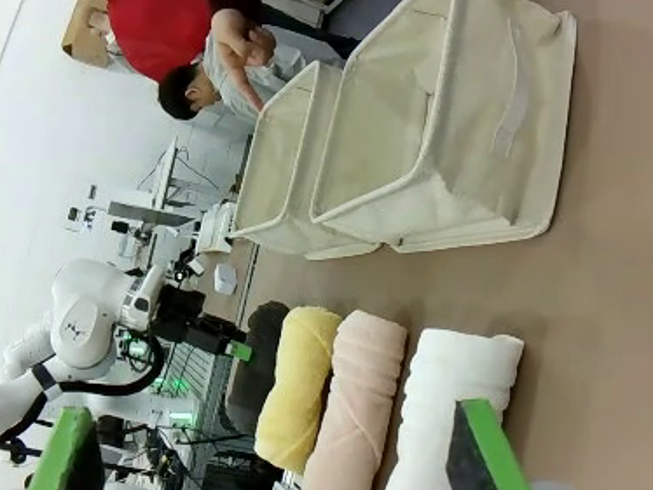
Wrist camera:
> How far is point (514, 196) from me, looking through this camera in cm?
51.3 centimetres
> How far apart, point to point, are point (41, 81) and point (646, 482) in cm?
538.3 centimetres
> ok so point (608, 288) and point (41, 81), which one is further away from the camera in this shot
point (41, 81)
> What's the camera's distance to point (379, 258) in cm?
79.8 centimetres
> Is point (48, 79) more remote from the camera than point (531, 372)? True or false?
true
